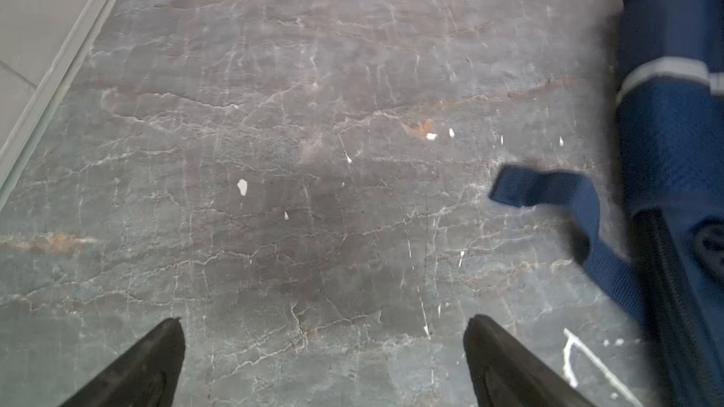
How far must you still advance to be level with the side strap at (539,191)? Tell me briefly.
To be level with the side strap at (539,191), the gripper must still advance 8.0 centimetres.
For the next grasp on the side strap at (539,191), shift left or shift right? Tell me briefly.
To bring the tool in line with the side strap at (539,191), nudge it right.
